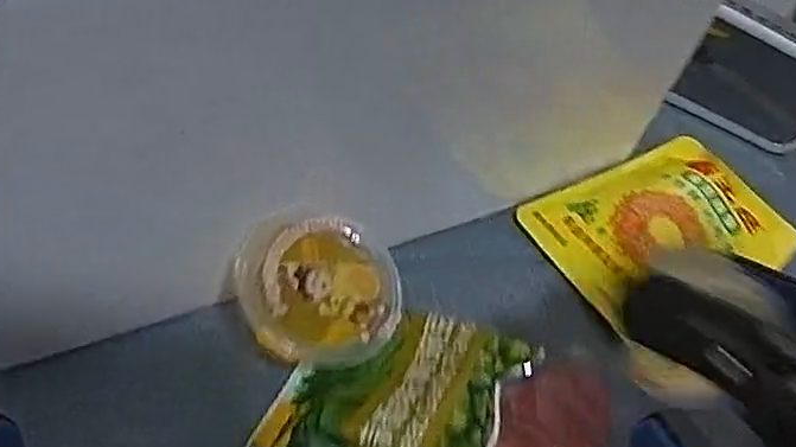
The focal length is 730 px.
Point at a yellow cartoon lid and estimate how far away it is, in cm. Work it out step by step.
Pixel: (316, 285)
Edges: (236, 290), (400, 290)
Apparent span = 400 - 236 = 164 px
Physical span ≈ 4.6 cm
Distance from the camera = focal length * physical span / apparent span = 730 * 4.6 / 164 = 20.5 cm
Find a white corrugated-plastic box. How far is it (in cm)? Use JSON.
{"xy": [177, 76], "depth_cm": 14.5}
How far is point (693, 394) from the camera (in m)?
0.239
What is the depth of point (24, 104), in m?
0.129
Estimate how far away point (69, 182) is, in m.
0.150
